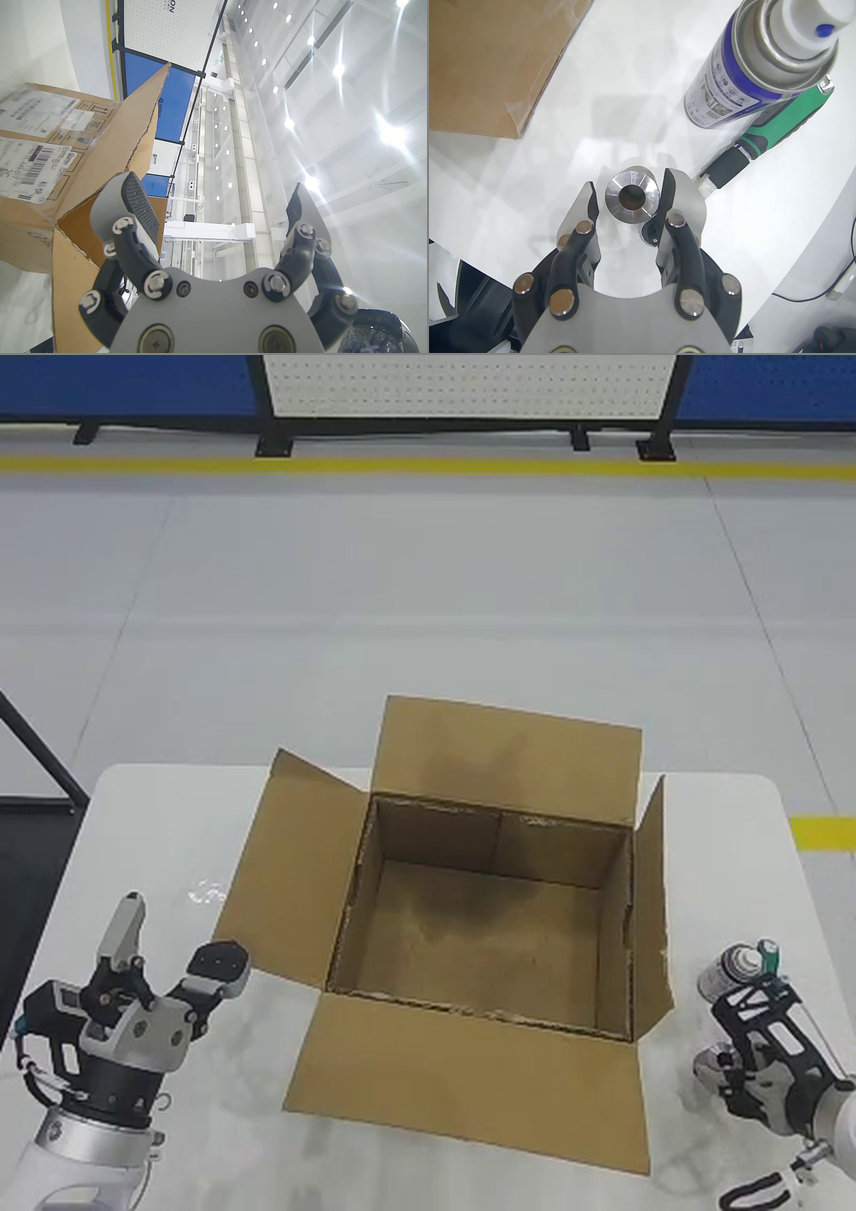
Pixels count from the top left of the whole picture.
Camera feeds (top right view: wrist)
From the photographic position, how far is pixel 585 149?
167 millimetres

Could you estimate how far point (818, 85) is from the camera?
12.4 cm

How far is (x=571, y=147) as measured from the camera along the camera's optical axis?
0.167 meters

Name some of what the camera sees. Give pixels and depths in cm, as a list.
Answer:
- metal cylinder [631,198]: 11.9 cm
- worktop [553,166]: 17.1 cm

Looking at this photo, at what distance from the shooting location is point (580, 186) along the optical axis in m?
0.172

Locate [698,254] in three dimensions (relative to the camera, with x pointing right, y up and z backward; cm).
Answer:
(2.2, -3.3, -7.2)

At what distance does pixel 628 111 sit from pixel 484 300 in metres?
0.583

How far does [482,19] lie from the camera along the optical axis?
3.20 inches

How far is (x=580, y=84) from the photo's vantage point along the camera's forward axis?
158 mm

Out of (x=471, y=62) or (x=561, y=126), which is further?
(x=561, y=126)

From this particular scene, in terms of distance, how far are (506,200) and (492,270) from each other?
93 mm

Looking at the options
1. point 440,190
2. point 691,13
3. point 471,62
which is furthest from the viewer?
point 440,190

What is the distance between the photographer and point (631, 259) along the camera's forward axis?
18.0cm

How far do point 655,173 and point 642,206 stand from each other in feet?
0.182

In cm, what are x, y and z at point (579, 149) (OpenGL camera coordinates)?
(-6.2, 2.4, -16.7)

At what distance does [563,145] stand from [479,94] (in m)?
0.074

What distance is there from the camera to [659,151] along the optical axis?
0.164m

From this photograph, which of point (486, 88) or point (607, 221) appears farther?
point (607, 221)
